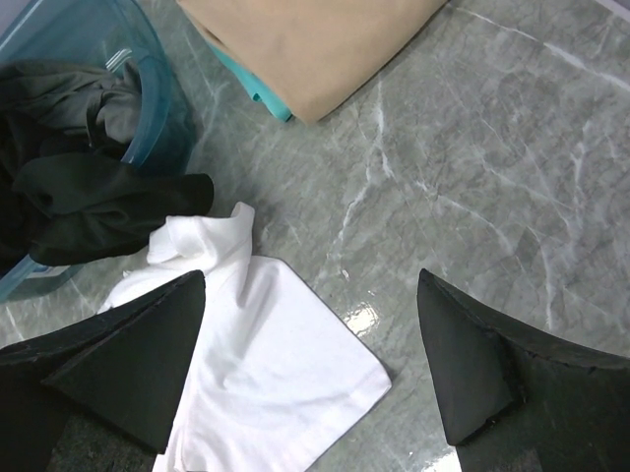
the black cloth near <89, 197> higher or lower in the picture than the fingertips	higher
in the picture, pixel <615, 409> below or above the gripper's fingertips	below
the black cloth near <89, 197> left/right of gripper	left
